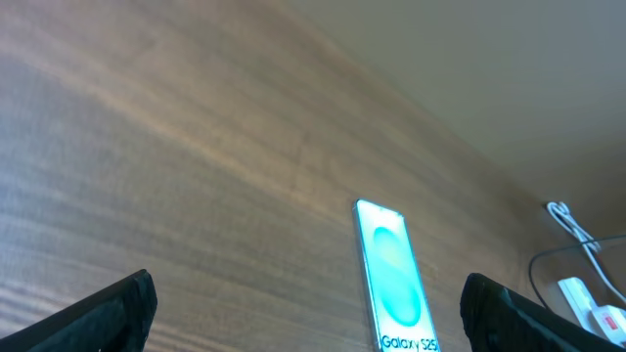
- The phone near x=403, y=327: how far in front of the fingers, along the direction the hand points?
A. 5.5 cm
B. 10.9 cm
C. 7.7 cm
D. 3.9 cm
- B
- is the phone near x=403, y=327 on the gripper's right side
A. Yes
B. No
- A
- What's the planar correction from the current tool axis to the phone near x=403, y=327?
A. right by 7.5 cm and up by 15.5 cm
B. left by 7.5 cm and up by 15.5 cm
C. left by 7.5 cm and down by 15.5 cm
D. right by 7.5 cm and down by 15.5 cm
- D
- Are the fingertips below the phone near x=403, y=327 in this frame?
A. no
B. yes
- A
